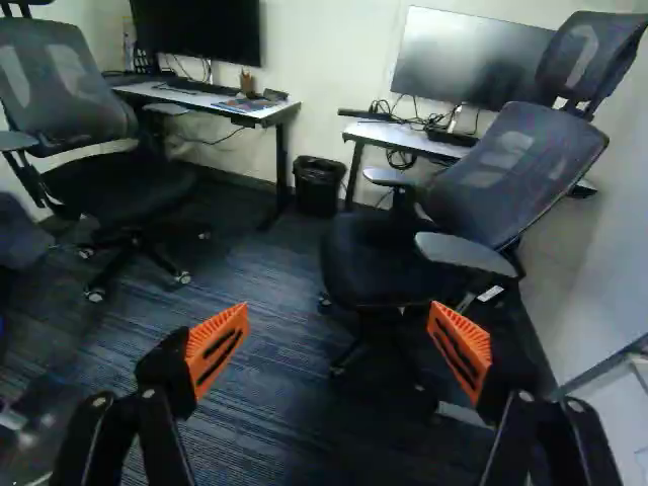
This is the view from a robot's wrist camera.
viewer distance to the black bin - 5.5 feet
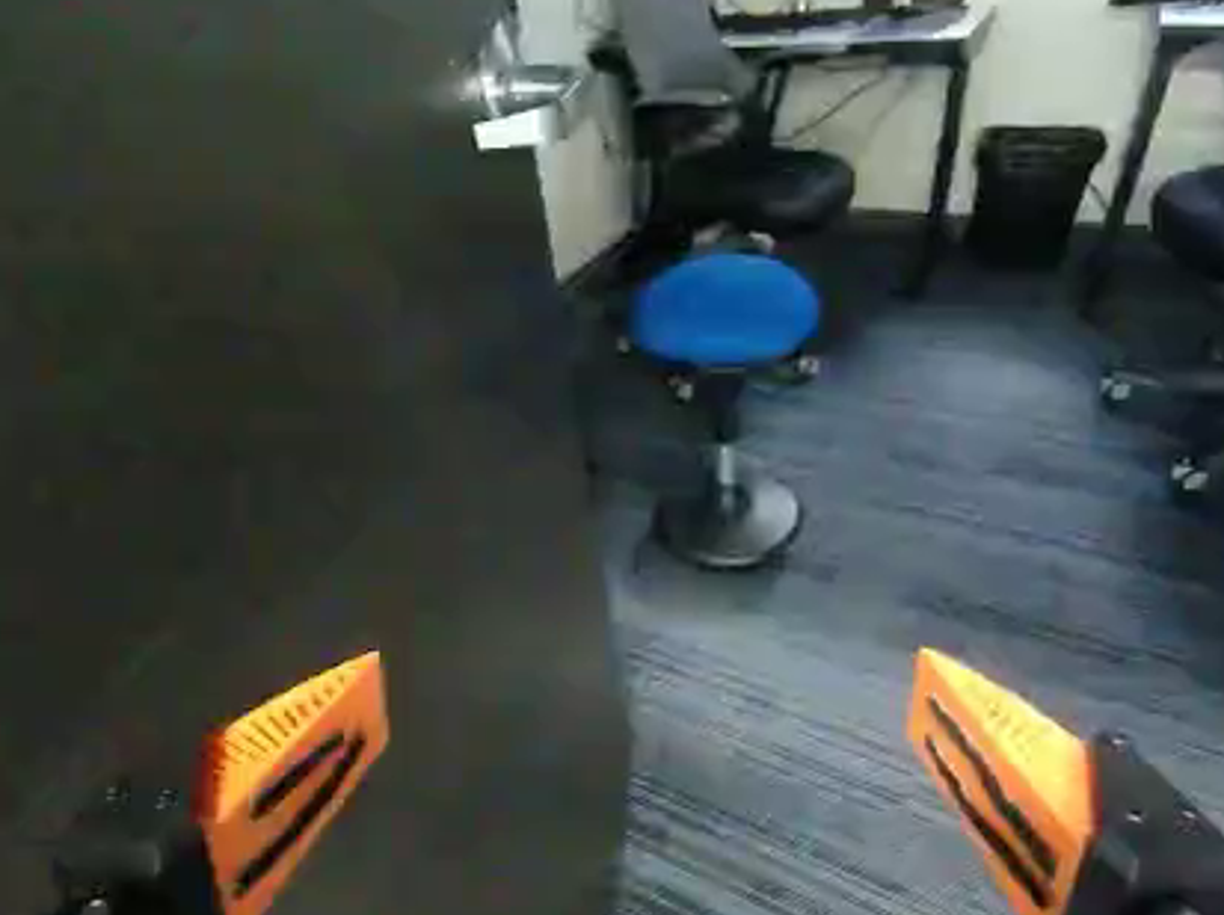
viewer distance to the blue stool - 3.9 feet
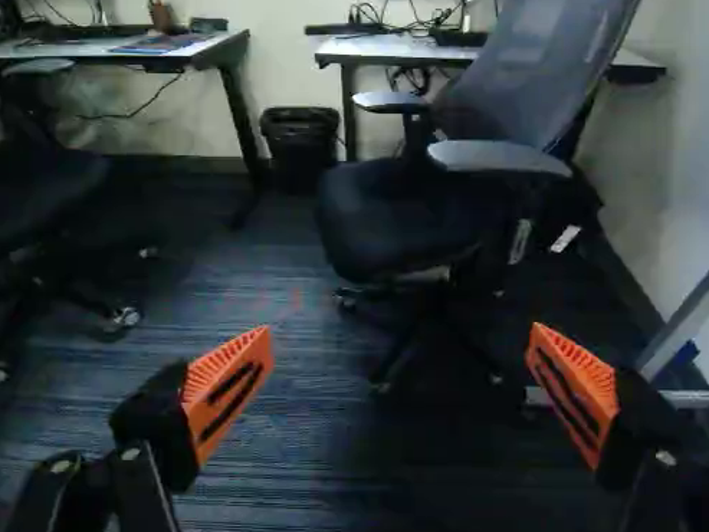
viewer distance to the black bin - 5.3 feet
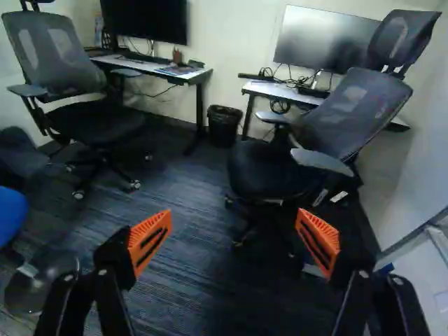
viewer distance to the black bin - 5.6 feet
